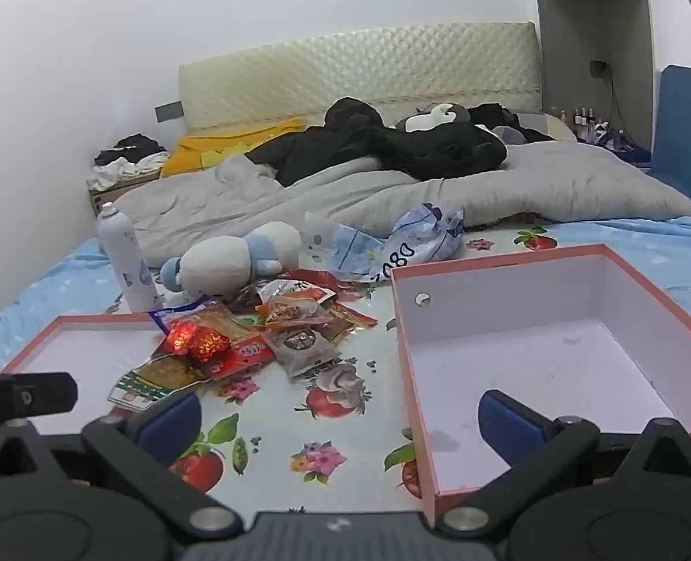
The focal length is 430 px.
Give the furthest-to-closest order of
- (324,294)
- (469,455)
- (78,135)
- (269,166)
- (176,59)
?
1. (176,59)
2. (78,135)
3. (269,166)
4. (324,294)
5. (469,455)

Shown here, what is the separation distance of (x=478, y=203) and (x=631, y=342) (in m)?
0.463

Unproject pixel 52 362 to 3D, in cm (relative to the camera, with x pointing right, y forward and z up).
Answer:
(-52.3, 63.3, -14.3)

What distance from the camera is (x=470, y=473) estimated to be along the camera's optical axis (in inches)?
14.90

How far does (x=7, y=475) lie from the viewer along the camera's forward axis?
60mm

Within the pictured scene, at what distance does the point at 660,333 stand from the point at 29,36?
2354mm

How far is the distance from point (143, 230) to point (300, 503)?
0.926 m

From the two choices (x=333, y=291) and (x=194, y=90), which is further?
(x=194, y=90)

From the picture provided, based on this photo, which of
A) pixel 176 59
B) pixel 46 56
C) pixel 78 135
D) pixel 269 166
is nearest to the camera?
pixel 269 166

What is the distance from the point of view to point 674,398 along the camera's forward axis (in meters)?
0.364

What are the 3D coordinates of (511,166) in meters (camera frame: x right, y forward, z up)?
(0.420, 1.011, 0.291)

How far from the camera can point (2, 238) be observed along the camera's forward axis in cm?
132.3

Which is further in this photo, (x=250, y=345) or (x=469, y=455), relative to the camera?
(x=250, y=345)

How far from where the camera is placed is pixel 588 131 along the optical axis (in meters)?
1.851

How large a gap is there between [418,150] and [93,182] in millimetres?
1664

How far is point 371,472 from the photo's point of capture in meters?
0.398

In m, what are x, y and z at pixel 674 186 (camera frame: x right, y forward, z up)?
(1.427, 1.438, 0.416)

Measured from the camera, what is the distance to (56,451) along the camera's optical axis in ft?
0.225

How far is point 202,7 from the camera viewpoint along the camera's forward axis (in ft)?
6.052

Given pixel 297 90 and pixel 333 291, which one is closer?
pixel 333 291

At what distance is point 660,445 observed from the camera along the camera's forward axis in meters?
0.068

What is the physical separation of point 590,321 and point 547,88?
1810mm

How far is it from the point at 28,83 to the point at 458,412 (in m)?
2.077
